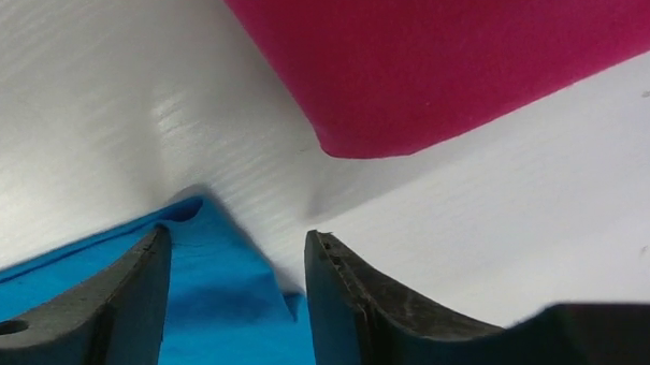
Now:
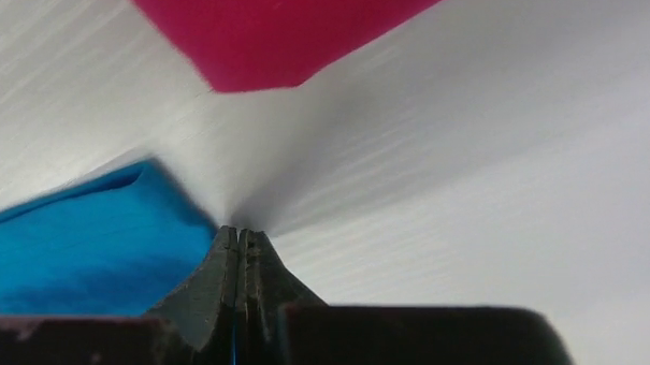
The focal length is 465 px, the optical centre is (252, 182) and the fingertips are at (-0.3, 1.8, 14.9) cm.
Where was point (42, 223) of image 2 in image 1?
[101, 261]
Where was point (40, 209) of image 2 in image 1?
[91, 248]
